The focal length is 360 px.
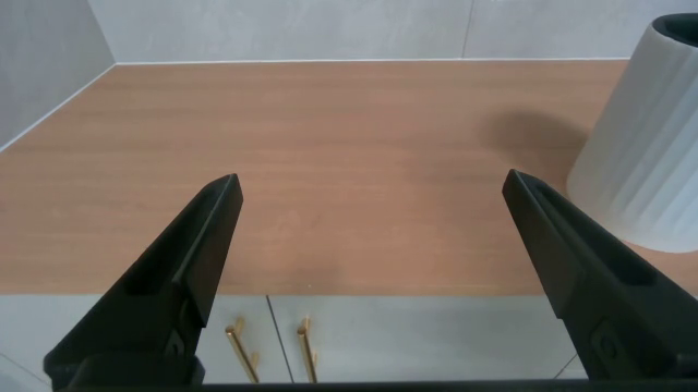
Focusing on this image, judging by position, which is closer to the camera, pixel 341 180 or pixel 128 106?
pixel 341 180

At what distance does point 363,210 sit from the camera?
0.415 metres

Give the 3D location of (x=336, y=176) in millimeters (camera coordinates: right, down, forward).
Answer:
(-13, -29, 463)

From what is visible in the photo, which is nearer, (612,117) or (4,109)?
(612,117)

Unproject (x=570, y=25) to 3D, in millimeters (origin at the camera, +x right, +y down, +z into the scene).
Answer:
(462, -356, 711)

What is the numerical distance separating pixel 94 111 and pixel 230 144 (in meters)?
0.295

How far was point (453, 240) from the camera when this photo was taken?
0.380 meters

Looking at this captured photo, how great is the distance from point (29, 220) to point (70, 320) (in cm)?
14.1

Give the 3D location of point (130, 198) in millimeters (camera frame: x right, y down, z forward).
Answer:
(-271, -1, 441)

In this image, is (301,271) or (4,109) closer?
(301,271)

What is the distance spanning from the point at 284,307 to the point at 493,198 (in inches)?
10.86

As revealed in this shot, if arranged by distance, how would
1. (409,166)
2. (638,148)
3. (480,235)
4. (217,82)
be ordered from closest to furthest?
(638,148), (480,235), (409,166), (217,82)

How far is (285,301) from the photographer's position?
0.337 m

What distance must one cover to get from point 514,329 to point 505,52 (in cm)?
61.3

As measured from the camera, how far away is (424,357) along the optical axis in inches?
17.40

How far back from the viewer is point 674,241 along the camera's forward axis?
1.081ft

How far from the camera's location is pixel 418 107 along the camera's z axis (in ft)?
1.976

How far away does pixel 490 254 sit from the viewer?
1.195 ft

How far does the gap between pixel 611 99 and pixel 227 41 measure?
69.2cm

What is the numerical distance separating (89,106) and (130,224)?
1.202ft

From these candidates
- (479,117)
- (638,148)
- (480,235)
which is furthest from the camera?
(479,117)

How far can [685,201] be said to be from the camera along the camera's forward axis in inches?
11.97

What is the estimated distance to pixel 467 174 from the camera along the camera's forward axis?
1.519ft
